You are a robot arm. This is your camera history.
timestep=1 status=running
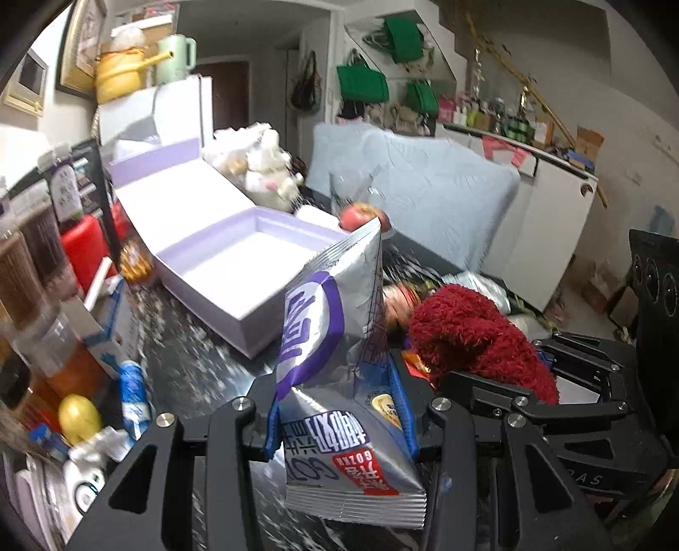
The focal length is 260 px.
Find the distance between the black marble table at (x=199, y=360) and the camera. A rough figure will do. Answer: 256 mm
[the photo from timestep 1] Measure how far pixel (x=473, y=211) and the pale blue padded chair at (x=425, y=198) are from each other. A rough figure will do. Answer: 129 mm
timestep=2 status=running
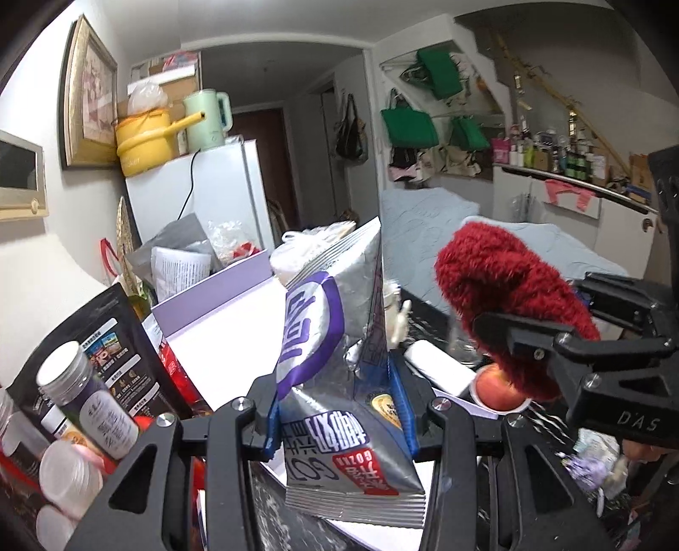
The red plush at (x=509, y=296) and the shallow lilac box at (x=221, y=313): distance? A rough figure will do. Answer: 391 mm
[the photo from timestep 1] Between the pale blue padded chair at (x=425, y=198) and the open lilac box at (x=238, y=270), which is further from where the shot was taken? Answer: The pale blue padded chair
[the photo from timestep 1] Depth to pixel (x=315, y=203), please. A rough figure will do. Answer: 650 mm
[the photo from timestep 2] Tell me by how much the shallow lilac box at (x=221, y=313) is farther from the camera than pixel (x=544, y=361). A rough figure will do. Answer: 301 mm
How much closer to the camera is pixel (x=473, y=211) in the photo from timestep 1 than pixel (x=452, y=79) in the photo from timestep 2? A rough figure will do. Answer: 1034 mm
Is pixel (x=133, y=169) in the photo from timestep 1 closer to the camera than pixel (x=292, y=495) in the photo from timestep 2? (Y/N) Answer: N
